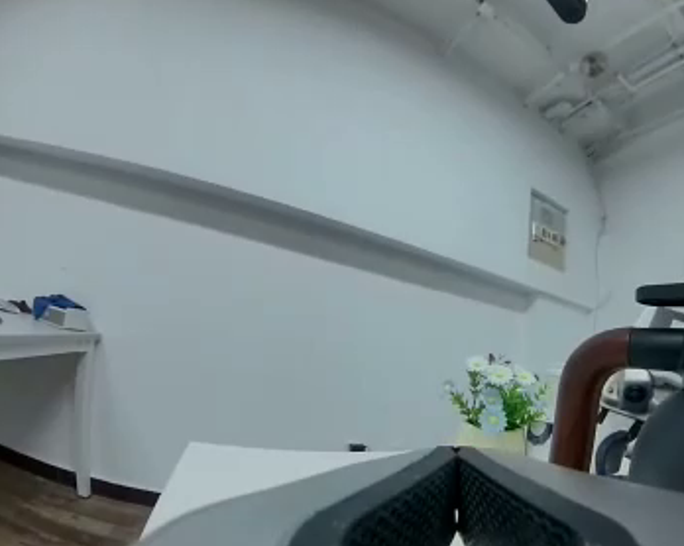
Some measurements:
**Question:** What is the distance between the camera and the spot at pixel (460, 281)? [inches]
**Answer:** approx. 69.3 inches

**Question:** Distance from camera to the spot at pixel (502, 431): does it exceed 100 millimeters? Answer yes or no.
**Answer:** yes

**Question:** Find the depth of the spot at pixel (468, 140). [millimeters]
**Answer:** approx. 1855 millimeters

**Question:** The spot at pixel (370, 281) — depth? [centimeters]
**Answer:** approx. 162.8 centimeters

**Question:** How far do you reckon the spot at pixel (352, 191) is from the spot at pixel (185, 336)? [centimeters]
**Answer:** approx. 106.5 centimeters

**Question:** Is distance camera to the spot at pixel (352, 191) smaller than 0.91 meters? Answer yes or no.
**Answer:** no

